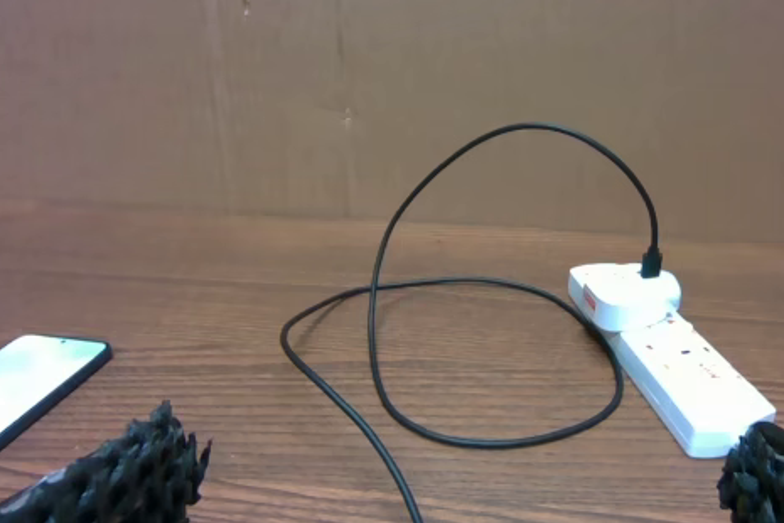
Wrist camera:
Looking down the gripper's axis, how far ahead of the tips is the phone?
approx. 21.1 centimetres
How far to the side of the end effector does the phone lie?
left: 30.3 centimetres
